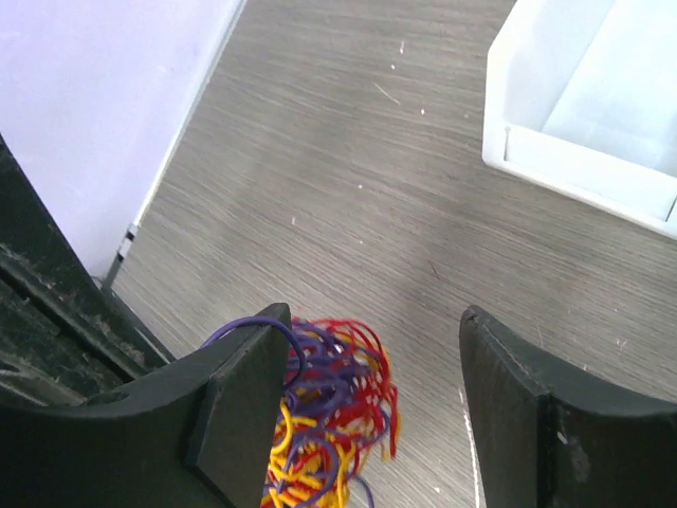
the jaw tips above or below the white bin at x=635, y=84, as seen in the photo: below
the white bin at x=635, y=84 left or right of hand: right
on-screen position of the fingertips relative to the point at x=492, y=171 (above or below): below
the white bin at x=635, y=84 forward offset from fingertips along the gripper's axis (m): 0.166
